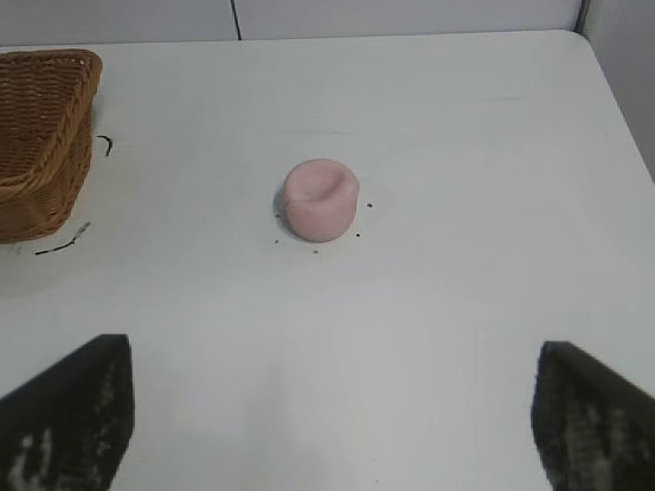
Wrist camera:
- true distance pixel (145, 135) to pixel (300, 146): 0.152 metres
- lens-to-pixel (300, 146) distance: 0.564 metres
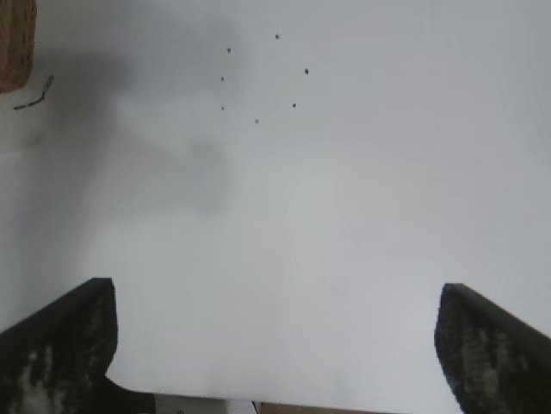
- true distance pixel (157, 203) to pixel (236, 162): 0.080 metres
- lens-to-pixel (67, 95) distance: 0.415 metres
